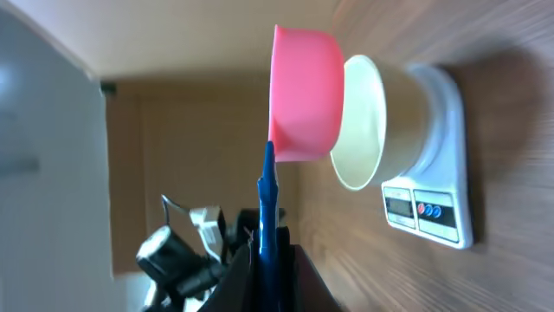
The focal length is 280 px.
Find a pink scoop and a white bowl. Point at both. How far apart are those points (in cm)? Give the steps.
Pink scoop: at (303, 95), depth ≈ 13.1 cm
White bowl: at (363, 121), depth ≈ 43.0 cm
Difference across the image ≈ 12.6 cm
Depth difference = 43.0 − 13.1 = 29.9 cm
Total distance = √(difference across the image² + depth difference²) = √(12.6² + 29.9²) = 32.4 cm
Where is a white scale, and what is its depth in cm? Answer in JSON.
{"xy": [433, 208], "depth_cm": 33.1}
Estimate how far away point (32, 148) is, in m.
2.681
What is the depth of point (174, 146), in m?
1.086
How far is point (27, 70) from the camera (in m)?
2.677
